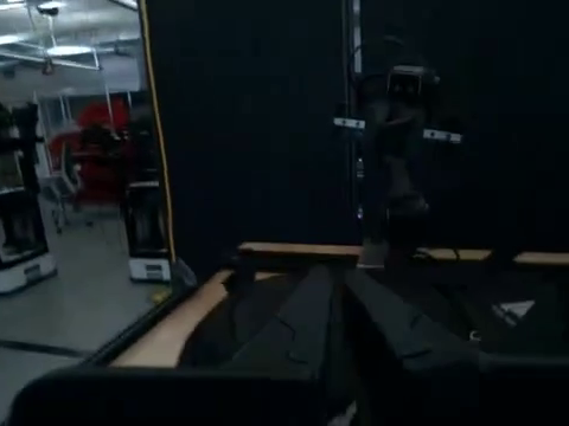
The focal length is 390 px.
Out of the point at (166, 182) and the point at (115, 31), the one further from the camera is the point at (115, 31).
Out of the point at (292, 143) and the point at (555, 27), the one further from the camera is the point at (292, 143).
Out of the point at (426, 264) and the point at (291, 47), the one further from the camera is the point at (291, 47).
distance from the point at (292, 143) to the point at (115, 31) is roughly 4.28 m
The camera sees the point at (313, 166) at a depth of 1.41 m.
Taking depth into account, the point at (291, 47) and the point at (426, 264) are 0.95 m apart.
